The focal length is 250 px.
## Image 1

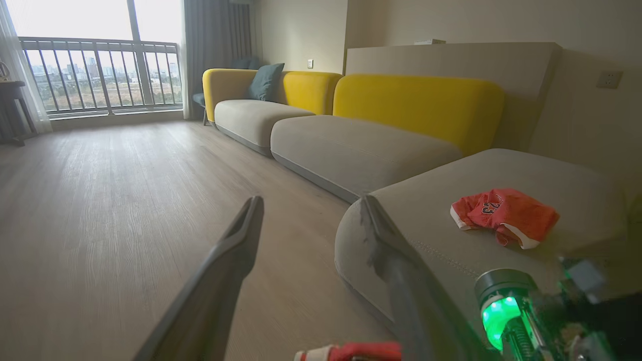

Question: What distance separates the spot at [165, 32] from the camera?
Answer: The spot at [165, 32] appears at a camera distance of 9.7 ft.

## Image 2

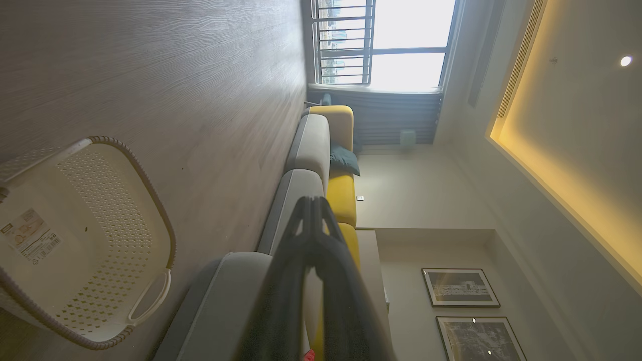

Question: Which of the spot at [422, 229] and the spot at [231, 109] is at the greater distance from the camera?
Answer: Between the spot at [422, 229] and the spot at [231, 109], the greater distance from the camera belongs to the spot at [422, 229].

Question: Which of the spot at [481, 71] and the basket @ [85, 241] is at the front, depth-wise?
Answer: Of the spot at [481, 71] and the basket @ [85, 241], nearest the camera position is the basket @ [85, 241].

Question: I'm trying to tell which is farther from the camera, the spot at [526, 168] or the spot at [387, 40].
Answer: Comparing how far the spot at [526, 168] and the spot at [387, 40] are from the camera, the farther is the spot at [387, 40].

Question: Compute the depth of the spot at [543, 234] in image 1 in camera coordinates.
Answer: The estimated depth of the spot at [543, 234] in image 1 from the camera is 1.4 ft.

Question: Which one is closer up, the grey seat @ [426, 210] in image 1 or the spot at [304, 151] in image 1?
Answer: Of the grey seat @ [426, 210] in image 1 and the spot at [304, 151] in image 1, the camera is closer to the grey seat @ [426, 210] in image 1.

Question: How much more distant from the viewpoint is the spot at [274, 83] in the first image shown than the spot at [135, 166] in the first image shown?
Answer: The depth of the spot at [274, 83] in the first image shown minus the depth of the spot at [135, 166] in the first image shown comes out to 2.6 ft.

